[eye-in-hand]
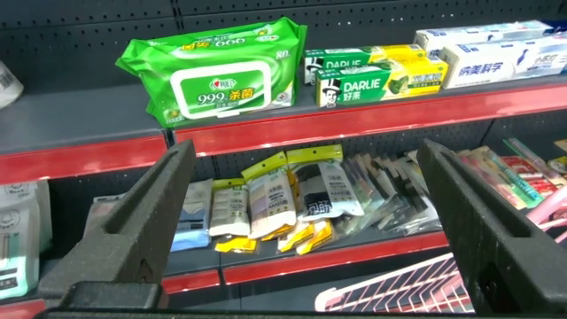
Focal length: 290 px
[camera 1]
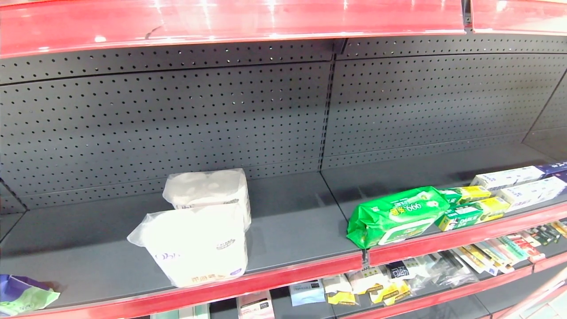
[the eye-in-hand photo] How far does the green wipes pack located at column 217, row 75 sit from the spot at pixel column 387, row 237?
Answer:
86.1cm
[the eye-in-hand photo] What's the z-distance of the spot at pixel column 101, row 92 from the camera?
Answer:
46.0cm
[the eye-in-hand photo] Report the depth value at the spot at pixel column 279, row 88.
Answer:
38.8cm
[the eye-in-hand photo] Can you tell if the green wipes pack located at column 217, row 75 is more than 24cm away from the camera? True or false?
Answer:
true
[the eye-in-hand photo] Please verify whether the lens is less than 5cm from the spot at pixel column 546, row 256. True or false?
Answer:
false
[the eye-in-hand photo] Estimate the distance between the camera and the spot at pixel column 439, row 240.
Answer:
111.1cm
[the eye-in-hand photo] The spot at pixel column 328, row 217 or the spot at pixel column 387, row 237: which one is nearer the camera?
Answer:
the spot at pixel column 328, row 217
